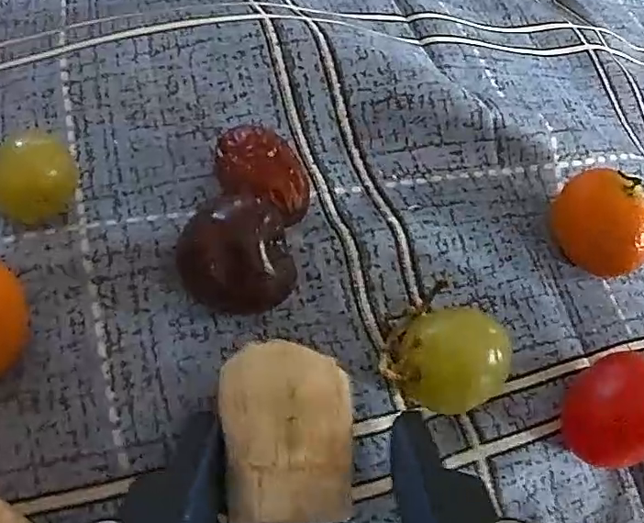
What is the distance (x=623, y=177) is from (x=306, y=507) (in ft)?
0.444

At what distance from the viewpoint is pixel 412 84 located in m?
0.184

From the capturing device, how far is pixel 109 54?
17.0cm

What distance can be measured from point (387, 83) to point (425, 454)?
0.412ft

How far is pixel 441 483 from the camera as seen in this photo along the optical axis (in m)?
0.092

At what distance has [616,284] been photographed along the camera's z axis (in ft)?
0.573

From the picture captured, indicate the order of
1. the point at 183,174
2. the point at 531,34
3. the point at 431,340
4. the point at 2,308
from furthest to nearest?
the point at 531,34 → the point at 183,174 → the point at 431,340 → the point at 2,308

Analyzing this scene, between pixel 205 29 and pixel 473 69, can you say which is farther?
pixel 473 69

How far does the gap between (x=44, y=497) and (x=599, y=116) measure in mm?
243

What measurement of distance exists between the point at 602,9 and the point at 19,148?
301mm

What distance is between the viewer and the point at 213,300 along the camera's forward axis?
0.429ft

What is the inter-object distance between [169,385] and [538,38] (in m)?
0.217

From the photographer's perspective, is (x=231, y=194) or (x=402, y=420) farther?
(x=231, y=194)

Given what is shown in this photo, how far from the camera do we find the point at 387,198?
16.8 centimetres

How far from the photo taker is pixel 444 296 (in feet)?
0.513

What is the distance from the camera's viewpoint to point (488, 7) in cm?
23.7

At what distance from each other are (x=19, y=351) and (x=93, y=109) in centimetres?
7.9

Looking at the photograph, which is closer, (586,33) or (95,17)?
(95,17)

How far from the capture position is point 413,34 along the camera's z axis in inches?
8.31

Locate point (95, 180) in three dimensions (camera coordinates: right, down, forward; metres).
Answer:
(-0.064, -0.023, 0.150)

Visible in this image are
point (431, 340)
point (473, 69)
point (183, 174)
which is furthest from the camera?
point (473, 69)

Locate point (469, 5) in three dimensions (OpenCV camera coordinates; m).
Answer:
(0.068, -0.117, 0.235)

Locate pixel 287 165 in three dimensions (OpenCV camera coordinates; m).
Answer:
(-0.009, -0.025, 0.148)
